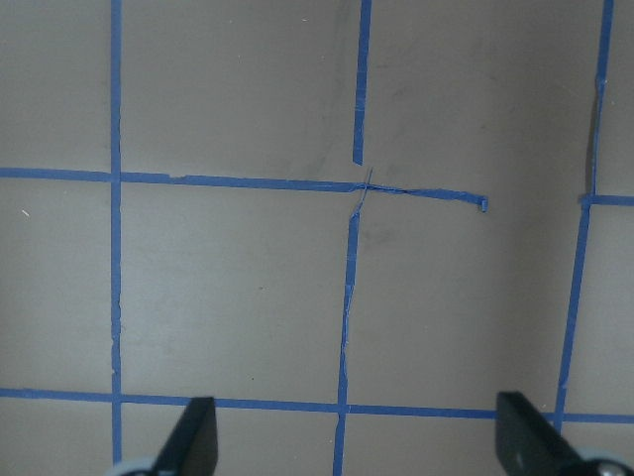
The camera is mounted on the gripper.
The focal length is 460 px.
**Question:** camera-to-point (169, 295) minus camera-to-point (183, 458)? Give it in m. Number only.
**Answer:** 0.372

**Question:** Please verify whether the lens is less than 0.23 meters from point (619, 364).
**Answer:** no

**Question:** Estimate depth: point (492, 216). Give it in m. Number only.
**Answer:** 0.471

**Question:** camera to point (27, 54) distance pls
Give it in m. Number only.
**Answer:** 0.449

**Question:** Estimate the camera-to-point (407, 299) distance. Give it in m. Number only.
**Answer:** 0.484

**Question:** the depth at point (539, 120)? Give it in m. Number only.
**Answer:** 0.458

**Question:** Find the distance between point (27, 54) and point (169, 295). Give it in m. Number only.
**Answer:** 0.276

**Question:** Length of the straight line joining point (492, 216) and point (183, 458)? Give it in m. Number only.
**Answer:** 0.424

